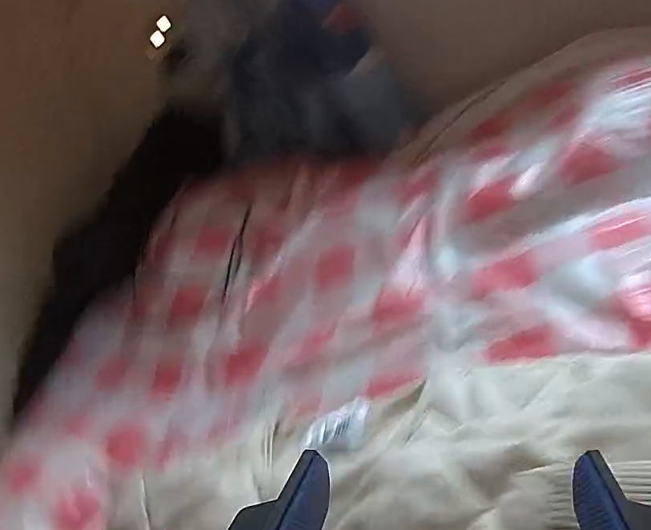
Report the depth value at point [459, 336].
0.386 m or so.

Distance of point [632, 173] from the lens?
It's about 0.396 m away.

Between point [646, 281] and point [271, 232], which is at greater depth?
It's point [271, 232].

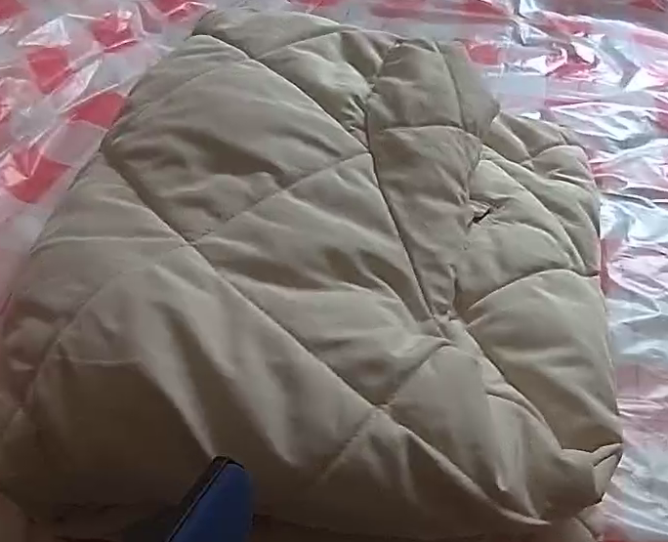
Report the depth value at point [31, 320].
0.219 m or so.

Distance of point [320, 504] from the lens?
It's about 0.184 m away.

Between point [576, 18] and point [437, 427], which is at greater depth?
It's point [576, 18].

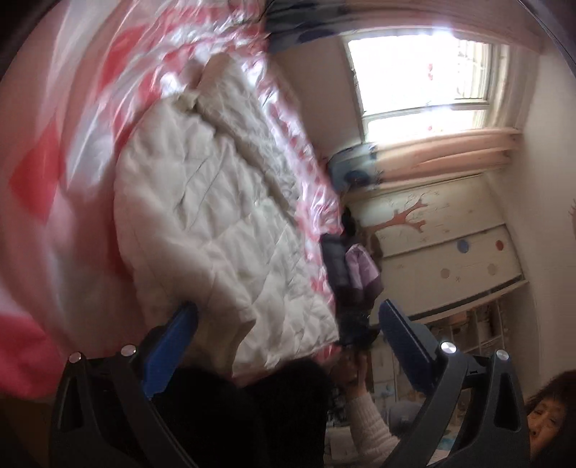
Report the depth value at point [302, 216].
0.839 m or so.

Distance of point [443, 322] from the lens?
It's about 1.457 m away.

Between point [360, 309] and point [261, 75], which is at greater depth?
It's point [360, 309].

